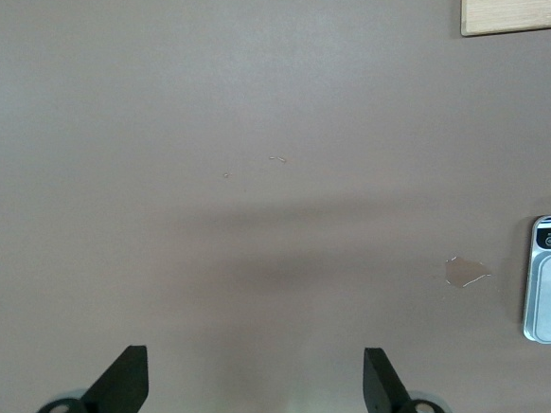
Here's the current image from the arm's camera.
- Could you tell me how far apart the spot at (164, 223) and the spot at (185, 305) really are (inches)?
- 5.6 in
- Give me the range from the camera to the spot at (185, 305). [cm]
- 59.6 cm
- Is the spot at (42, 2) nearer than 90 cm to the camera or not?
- yes
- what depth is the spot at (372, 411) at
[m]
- 0.131 m
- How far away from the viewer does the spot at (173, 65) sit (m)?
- 0.514 m
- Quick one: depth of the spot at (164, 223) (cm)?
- 56.6 cm
